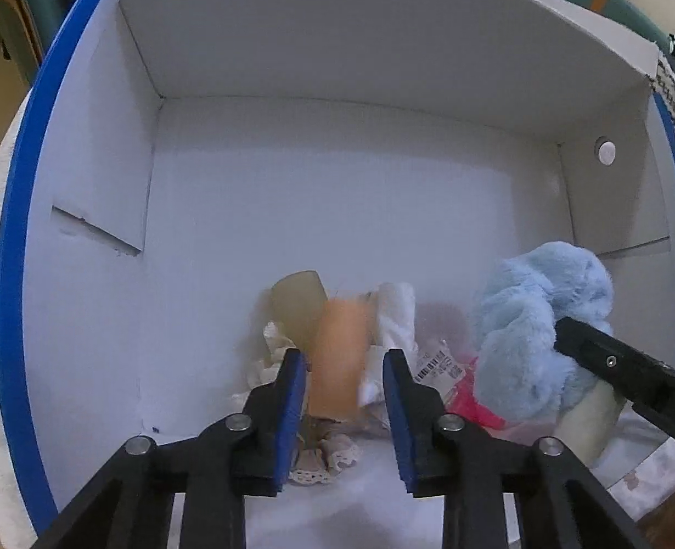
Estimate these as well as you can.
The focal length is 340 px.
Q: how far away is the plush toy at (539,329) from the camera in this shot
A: Around 11.7 centimeters.
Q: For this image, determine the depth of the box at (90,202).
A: I'd estimate 11.1 centimeters.
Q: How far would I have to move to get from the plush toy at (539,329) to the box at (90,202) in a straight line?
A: Just about 19.0 centimeters.
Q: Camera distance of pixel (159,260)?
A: Roughly 17.7 centimeters from the viewpoint.
